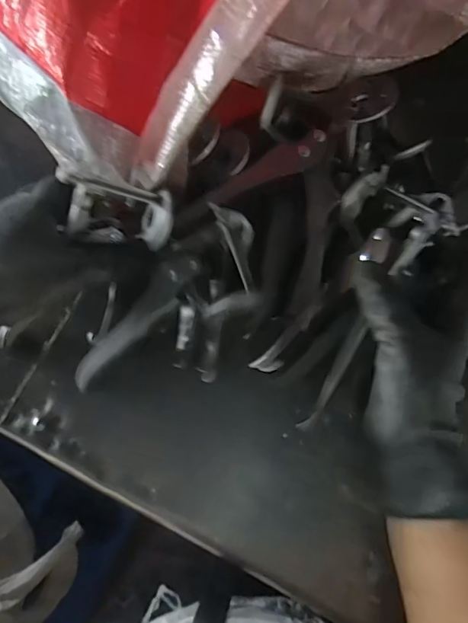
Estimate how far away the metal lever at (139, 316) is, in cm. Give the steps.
Edges: (192, 256), (82, 392)
Physical size ≈ 12.0 cm
Apparent size = sqrt((192 - 82)^2 + (392 - 256)^2) = 175 px
Focal length ≈ 450 px
Distance from the camera = focal length * physical size / apparent size = 450 * 12.0 / 175 = 30.9 cm
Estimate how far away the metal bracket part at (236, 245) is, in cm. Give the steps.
Edges: (213, 203), (251, 290)
Physical size ≈ 6.0 cm
Apparent size = sqrt((251 - 213)^2 + (290 - 203)^2) = 95 px
Distance from the camera = focal length * physical size / apparent size = 450 * 6.0 / 95 = 28.4 cm
